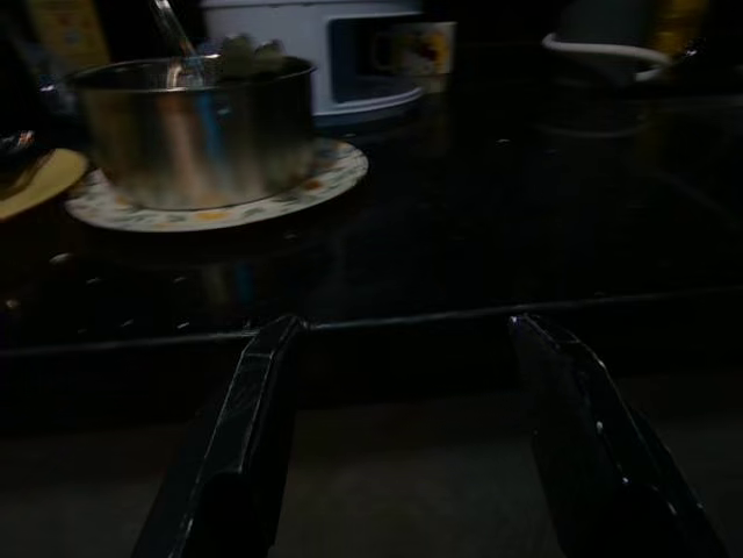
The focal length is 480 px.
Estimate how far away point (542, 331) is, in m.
0.09
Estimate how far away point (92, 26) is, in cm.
54.7
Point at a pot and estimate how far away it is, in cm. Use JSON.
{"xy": [192, 133], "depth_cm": 25.9}
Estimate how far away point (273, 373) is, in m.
0.08
